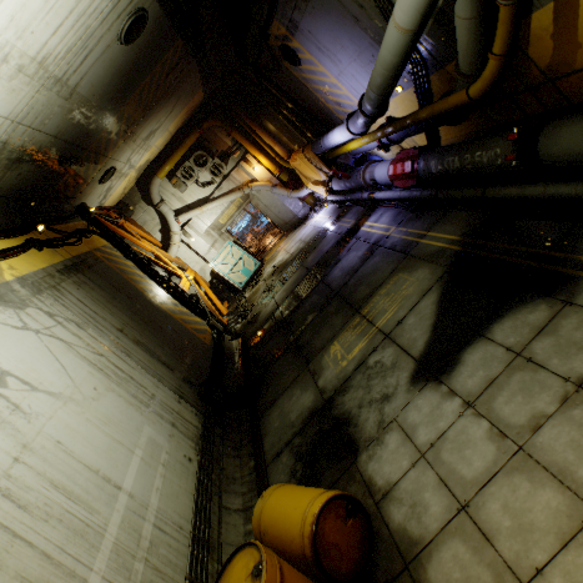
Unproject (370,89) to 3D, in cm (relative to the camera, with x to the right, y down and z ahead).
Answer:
(146, -384, 738)

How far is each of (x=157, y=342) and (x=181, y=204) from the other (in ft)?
35.8

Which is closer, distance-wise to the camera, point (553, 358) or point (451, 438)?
point (553, 358)

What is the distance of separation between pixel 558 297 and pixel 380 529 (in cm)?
314

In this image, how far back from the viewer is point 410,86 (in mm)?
8738

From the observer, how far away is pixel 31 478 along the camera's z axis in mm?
4199

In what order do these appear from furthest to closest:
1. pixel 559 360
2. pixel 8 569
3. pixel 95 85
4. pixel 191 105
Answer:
pixel 191 105, pixel 95 85, pixel 559 360, pixel 8 569

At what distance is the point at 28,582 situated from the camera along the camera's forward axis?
137 inches

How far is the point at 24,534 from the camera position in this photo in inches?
147

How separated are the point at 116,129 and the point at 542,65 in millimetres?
10143

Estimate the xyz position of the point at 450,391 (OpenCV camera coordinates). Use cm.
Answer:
(182, 113, 503)

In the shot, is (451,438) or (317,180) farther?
(317,180)

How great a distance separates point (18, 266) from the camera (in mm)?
7172

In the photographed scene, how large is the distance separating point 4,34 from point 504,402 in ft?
24.9

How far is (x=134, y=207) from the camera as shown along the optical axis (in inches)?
716

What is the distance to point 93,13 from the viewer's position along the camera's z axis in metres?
6.04

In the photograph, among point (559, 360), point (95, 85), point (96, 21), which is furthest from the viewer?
point (95, 85)

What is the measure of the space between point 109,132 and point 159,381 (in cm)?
729

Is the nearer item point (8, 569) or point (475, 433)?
point (8, 569)

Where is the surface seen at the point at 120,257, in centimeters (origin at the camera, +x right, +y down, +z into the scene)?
(-548, -111, 1221)

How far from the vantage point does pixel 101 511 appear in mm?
4605

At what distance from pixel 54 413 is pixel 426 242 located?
22.4 feet

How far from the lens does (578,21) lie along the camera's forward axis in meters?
5.07
